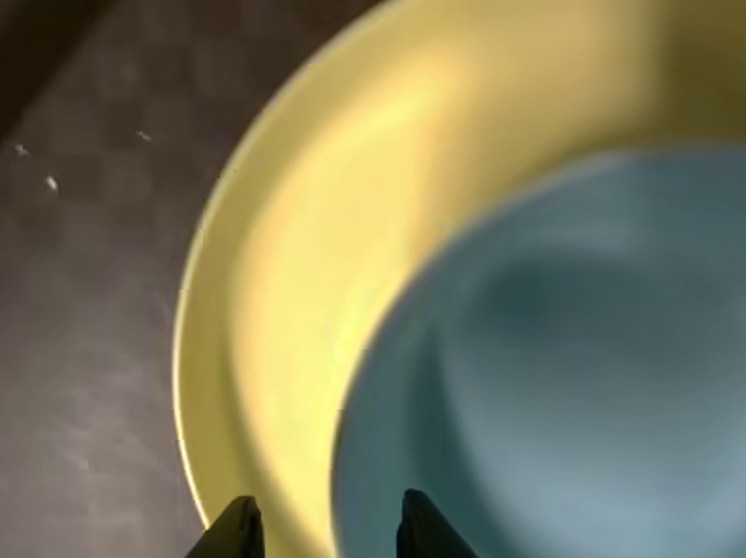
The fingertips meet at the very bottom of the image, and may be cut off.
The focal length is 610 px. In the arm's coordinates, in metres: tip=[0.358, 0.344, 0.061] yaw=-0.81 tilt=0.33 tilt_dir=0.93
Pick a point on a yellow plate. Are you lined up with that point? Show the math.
Yellow plate: pixel (480, 83)
Where the gripper would land: (332, 435)
Offset right in the picture ~ 0.033 m
Offset up in the picture ~ 0.086 m
Picture right, in the arm's axes = (cos(yaw), sin(yaw)) = (cos(-0.81), sin(-0.81)) = (0.689, -0.724)
Picture up, in the arm's axes = (-sin(yaw), cos(yaw)) = (0.724, 0.689)
Move = offset right * picture right + offset up * picture up = 0.033 * (0.689, -0.724) + 0.086 * (0.724, 0.689) = (0.085, 0.035) m
New position = tip + move = (0.358, 0.344) + (0.085, 0.035) = (0.443, 0.379) m
Distance to move = sqrt(0.085**2 + 0.035**2) = 0.092 m
Lined up (within 0.02 m)? 0.092 >= 0.02, so no
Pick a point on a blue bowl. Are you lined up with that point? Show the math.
Blue bowl: pixel (637, 391)
Where the gripper would land: (332, 435)
Offset right in the picture ~ 0.073 m
Offset up in the picture ~ 0.015 m
Picture right, in the arm's axes = (cos(yaw), sin(yaw)) = (cos(-0.81), sin(-0.81)) = (0.689, -0.724)
Picture up, in the arm's axes = (-sin(yaw), cos(yaw)) = (0.724, 0.689)
Move = offset right * picture right + offset up * picture up = 0.073 * (0.689, -0.724) + 0.015 * (0.724, 0.689) = (0.061, -0.043) m
New position = tip + move = (0.358, 0.344) + (0.061, -0.043) = (0.419, 0.301) m
Distance to move = sqrt(0.061**2 + (-0.043)**2) = 0.075 m
Lined up (within 0.02 m)? 0.075 >= 0.02, so no
